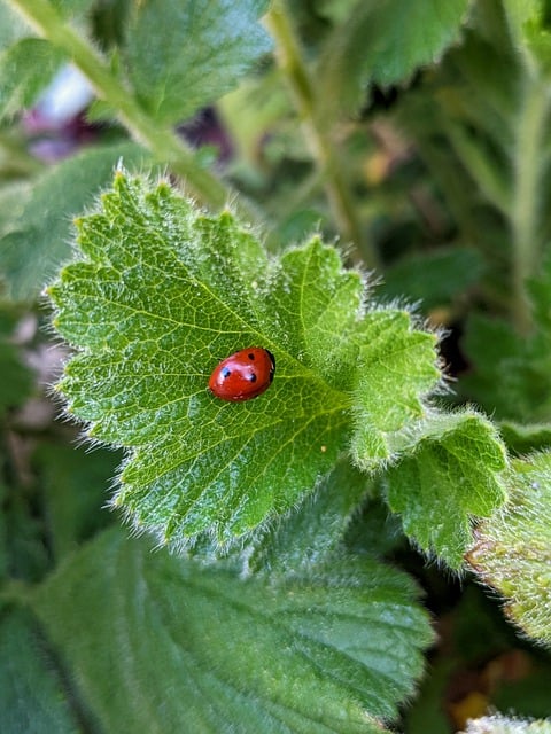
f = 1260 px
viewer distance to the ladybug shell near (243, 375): 12.7 centimeters.
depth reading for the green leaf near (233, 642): 13.9 centimeters.
